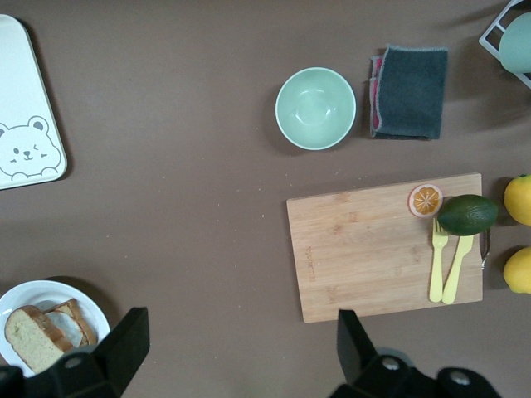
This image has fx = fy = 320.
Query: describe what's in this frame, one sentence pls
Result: A tabletop with assorted food and kitchen items, including a wooden cutting board, a bowl, a folded cloth and a plate of bread, with dark gripper parts at the bottom edge.
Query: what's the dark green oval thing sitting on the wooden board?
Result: an avocado
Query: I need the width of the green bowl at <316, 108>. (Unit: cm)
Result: 11.9 centimeters
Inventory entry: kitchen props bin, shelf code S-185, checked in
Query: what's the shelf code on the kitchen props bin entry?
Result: S-185
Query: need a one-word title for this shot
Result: Kitchenware
